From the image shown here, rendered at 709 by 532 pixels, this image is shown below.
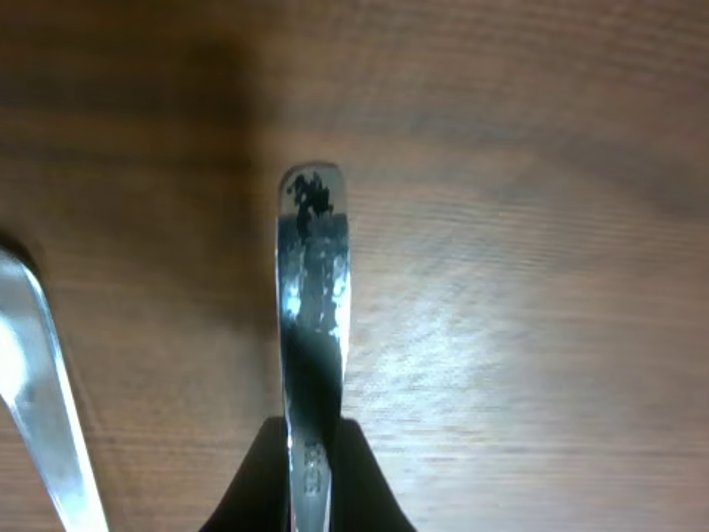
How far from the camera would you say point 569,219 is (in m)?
0.12

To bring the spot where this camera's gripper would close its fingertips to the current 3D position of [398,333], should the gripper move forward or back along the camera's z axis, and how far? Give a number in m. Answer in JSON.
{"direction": "forward", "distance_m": 0.025}

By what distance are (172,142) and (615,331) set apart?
0.12m

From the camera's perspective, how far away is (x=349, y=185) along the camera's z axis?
10.1 centimetres

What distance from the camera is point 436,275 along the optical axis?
0.11m

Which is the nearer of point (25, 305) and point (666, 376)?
point (25, 305)

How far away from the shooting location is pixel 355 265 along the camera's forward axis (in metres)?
0.11

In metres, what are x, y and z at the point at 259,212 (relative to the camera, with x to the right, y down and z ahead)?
(-0.020, -0.011, 0.099)

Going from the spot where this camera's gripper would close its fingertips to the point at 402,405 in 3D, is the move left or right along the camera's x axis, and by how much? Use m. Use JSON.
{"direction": "right", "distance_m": 0.022}

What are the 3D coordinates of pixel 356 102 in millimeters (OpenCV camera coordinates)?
(0, -32, 94)

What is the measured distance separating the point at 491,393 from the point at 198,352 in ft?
0.26

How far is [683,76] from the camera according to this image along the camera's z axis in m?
0.10

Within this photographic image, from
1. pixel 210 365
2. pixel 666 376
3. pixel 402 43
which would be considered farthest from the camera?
pixel 666 376

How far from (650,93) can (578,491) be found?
120 mm

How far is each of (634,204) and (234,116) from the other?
9.2 cm

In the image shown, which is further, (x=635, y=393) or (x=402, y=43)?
(x=635, y=393)

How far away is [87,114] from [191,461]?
0.297ft

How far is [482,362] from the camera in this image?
0.13 meters

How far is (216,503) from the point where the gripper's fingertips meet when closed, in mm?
58

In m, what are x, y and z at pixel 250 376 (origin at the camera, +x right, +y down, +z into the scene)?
(-0.026, 0.027, 0.117)

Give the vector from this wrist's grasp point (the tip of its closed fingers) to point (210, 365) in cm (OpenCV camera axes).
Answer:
(-2.5, -1.0, 1.9)

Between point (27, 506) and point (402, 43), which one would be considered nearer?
point (402, 43)

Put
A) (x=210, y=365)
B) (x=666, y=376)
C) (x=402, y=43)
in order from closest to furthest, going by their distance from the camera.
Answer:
(x=402, y=43) < (x=210, y=365) < (x=666, y=376)

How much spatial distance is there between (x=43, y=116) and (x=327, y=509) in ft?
0.28

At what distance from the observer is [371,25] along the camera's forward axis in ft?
0.29

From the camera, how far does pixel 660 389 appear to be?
145 mm

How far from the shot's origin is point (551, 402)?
5.50 inches
